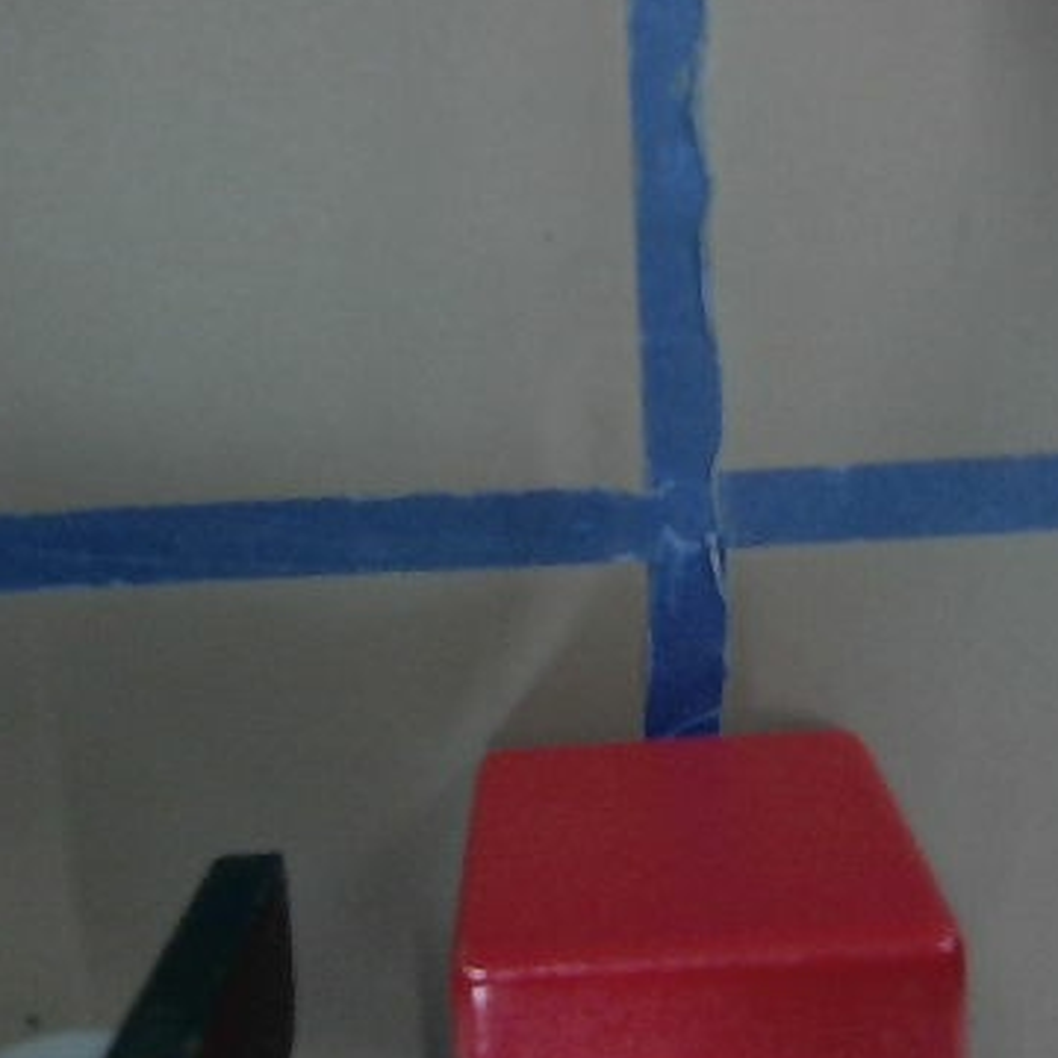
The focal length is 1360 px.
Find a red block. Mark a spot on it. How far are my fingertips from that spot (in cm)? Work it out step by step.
Where the fingertips would meet: pixel (694, 877), depth ≈ 16.0 cm
Red block: pixel (694, 915), depth ≈ 15.8 cm
Ahead = object depth - fingertip depth = 15.8 - 16.0 = -0.2 cm
Right of the fingertips ≈ 0.0 cm
Down from the fingertips ≈ 0.3 cm
Straight-line distance = sqrt(ahead^2 + right^2 + down^2) = sqrt((-0.2)^2 + 0.0^2 + 0.3^2) = 0.4 cm
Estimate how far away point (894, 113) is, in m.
0.18
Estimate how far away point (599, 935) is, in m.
0.15
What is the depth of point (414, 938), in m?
0.19
